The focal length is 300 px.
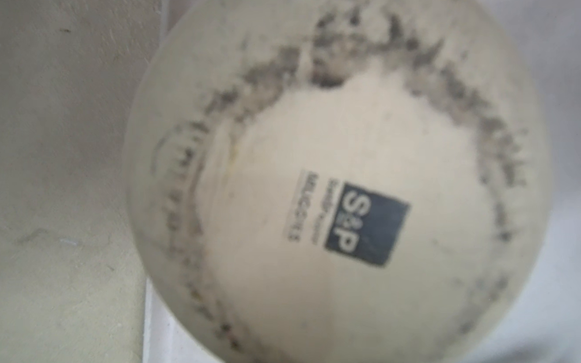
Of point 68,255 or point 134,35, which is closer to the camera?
point 134,35

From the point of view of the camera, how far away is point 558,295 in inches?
5.85

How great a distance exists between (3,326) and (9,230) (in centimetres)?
5.3

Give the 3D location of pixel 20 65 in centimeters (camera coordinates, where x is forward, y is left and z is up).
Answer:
(13.0, 12.1, 4.9)

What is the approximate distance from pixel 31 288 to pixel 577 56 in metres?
0.276

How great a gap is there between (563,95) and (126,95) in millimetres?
192

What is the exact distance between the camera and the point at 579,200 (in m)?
0.137

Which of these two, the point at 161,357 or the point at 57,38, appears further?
the point at 161,357

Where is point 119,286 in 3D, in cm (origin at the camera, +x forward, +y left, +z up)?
(15.4, 8.7, -5.0)

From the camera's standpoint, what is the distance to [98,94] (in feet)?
0.435

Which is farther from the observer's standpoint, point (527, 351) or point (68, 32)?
point (527, 351)

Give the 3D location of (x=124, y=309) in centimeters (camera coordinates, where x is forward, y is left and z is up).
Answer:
(15.7, 8.6, -6.2)

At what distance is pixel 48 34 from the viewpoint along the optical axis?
0.127 metres

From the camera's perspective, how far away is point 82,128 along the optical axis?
0.447 feet

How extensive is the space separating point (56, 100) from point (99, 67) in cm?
2.6

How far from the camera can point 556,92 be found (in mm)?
126

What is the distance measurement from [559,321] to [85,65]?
0.829 feet

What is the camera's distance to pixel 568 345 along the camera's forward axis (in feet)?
0.509

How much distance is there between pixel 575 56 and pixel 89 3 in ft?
0.683

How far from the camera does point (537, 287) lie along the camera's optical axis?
148 mm

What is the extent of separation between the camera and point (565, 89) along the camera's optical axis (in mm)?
126
